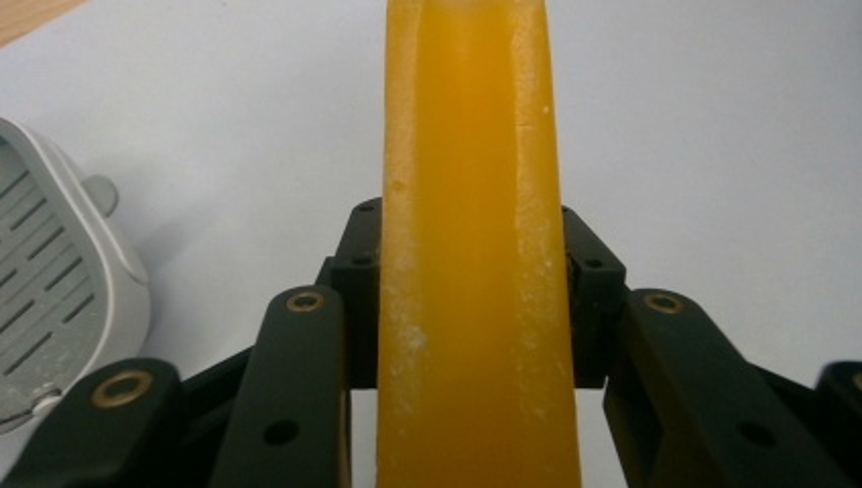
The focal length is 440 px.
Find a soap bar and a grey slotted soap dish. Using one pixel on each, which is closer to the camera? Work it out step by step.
Soap bar: at (476, 428), depth ≈ 6.9 cm
Grey slotted soap dish: at (74, 275), depth ≈ 17.2 cm
Compare the depths: 6.9 < 17.2
Closer to the camera: soap bar
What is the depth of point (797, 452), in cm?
4.8
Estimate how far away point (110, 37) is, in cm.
25.3
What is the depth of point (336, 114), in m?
0.241
